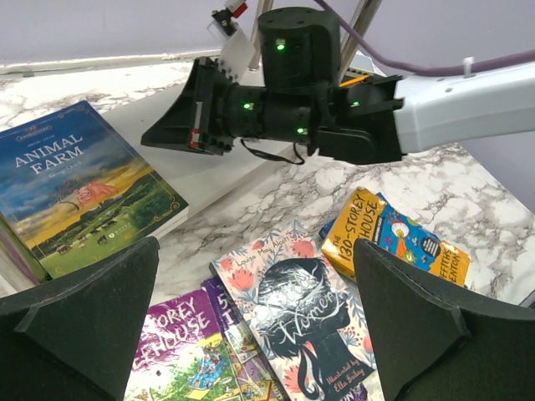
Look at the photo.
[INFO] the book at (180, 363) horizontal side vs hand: Left
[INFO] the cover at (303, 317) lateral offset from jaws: Right by 2 inches
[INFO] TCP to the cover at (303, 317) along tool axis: 2 inches
